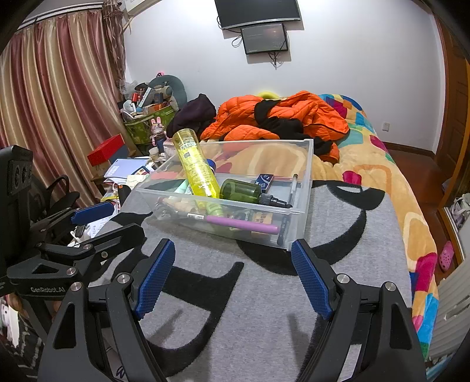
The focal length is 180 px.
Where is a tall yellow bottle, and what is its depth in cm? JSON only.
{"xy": [195, 164], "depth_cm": 29.2}
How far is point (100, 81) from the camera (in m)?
1.261
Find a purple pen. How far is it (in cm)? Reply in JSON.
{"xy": [244, 225], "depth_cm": 21.0}
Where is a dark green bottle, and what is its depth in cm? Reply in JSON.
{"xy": [242, 191], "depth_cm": 25.1}
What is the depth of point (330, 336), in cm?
3.9
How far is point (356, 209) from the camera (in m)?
0.217
